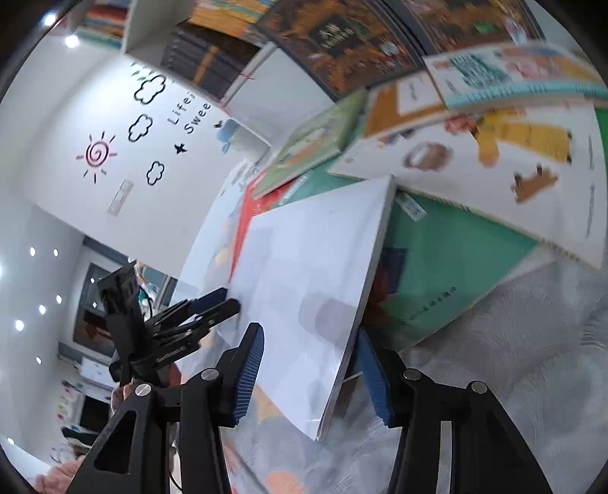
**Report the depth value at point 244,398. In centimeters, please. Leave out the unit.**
7.7

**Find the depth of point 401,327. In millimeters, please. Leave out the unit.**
122

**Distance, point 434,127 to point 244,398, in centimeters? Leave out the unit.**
22.5

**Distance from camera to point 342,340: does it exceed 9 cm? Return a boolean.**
True

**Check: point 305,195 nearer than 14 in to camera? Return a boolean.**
True

